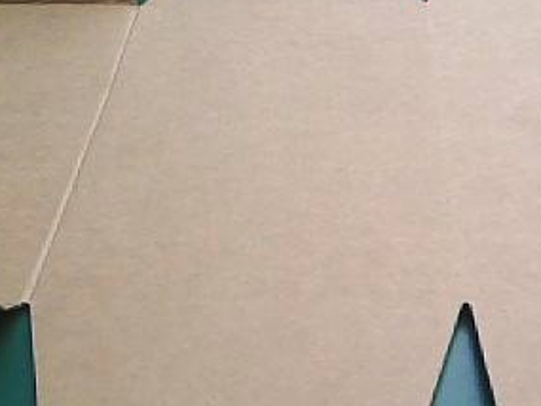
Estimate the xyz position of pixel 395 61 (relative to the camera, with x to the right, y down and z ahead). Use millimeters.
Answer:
(70, -78, 524)

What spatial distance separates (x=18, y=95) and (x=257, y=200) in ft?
0.494

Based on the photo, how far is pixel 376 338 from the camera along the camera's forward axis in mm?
359

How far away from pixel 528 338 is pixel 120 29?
12.12 inches

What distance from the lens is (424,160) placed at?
0.453 meters

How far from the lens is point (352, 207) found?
425mm

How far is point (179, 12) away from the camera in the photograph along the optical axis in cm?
56.9

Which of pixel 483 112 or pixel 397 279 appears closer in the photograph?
pixel 397 279

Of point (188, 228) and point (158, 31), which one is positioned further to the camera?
point (158, 31)

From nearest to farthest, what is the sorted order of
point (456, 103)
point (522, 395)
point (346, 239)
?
point (522, 395), point (346, 239), point (456, 103)

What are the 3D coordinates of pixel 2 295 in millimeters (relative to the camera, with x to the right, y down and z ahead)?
(-107, 37, 377)

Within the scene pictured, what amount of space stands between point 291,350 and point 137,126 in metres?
0.172

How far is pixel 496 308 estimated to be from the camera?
0.371 meters

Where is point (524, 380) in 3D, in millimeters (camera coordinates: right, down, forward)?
(93, 65, 341)

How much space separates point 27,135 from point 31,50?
85 mm

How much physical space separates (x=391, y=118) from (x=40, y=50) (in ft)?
0.661

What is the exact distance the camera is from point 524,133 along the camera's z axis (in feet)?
1.536

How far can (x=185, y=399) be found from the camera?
33.5 centimetres

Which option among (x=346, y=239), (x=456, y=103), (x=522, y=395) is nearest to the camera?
(x=522, y=395)

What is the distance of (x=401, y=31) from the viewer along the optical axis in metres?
0.553

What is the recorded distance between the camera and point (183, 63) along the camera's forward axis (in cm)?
52.4

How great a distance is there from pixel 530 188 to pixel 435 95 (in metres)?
0.089
